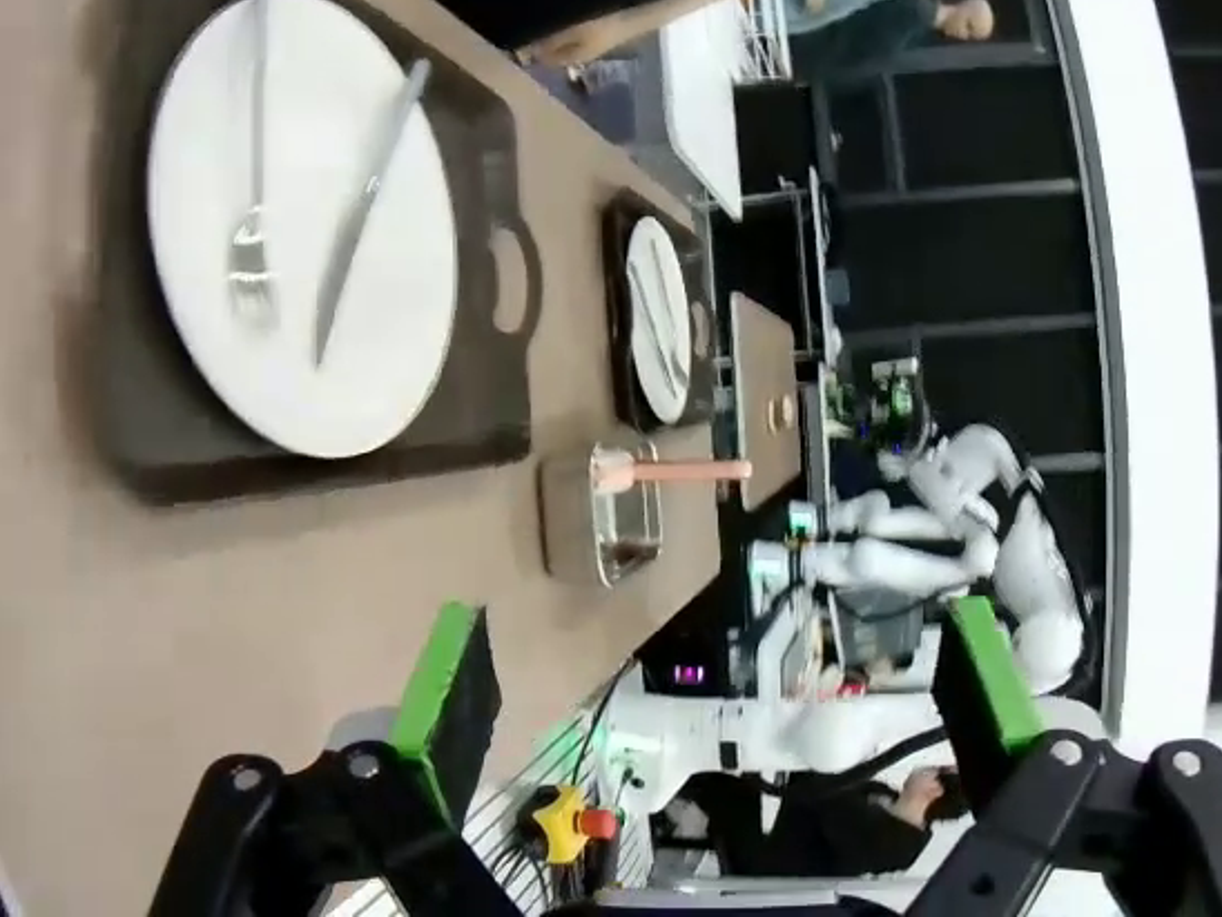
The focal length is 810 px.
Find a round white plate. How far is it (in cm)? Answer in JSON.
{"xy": [652, 259], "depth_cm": 100.6}
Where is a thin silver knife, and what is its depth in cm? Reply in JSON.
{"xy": [348, 230], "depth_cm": 43.6}
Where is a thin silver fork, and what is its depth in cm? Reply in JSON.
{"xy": [250, 280], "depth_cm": 34.8}
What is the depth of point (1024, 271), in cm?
389.3
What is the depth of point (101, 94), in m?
0.264
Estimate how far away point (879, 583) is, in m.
2.196
